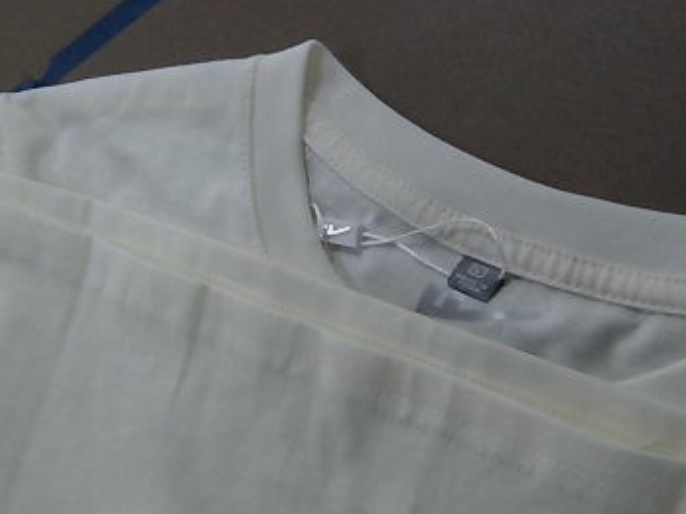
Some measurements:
Prompt: Find the depth of the spot at pixel x=300, y=180. (in inches) Round it. Reply in plain English.
Response: The spot at pixel x=300, y=180 is at a depth of 12 inches.

Prompt: how far is it the spot at pixel x=448, y=503 to the spot at pixel x=205, y=455
(in inches) Round it. Reply in plain English.
Response: The estimated distance from the spot at pixel x=205, y=455 to the spot at pixel x=448, y=503 is 3 inches.

Prompt: Camera-to-spot at pixel x=627, y=349 range? (in inches) Round it. Reply in plain English.
Response: The depth of the spot at pixel x=627, y=349 is 10 inches.

Prompt: Can you tell if the spot at pixel x=578, y=345 is closer to the camera than the spot at pixel x=205, y=455? True or false?
Response: true

